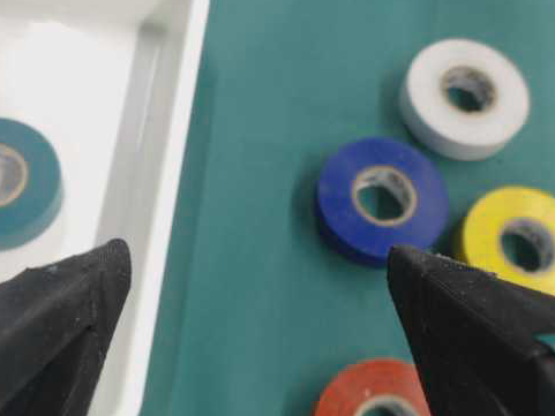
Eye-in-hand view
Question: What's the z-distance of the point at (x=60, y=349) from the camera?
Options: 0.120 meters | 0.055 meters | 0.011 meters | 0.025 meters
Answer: 0.120 meters

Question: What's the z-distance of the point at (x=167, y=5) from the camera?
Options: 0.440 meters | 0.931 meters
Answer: 0.440 meters

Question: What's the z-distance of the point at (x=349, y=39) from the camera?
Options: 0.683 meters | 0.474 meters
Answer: 0.474 meters

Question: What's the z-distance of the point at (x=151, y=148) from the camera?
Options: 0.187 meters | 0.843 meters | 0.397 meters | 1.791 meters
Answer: 0.397 meters

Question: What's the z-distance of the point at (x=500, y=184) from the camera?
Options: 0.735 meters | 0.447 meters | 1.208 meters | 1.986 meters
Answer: 0.447 meters

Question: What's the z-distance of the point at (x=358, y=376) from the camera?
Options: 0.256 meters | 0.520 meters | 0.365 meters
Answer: 0.365 meters

